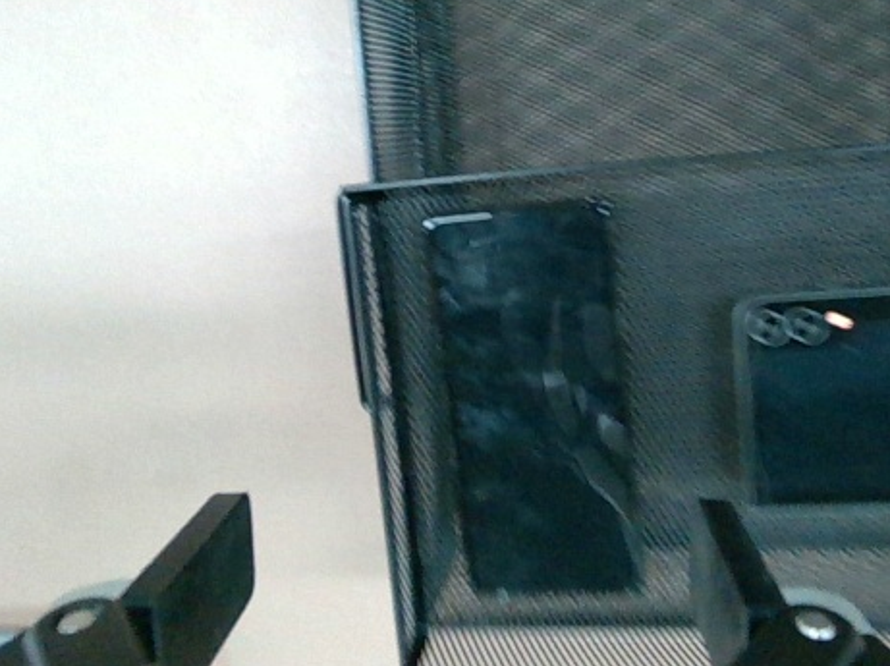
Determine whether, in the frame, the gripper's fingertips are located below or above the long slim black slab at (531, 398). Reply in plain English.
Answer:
The gripper's fingertips appear below the long slim black slab at (531, 398) in the frame.
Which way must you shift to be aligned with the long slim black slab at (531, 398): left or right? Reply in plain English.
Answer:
Relative to my fingers, the long slim black slab at (531, 398) is on my right.
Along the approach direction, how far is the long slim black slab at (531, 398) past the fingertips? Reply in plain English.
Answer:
In the gripper's forward direction, the gap from the tips to the long slim black slab at (531, 398) measures 126 mm.
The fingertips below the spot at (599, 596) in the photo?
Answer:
No.
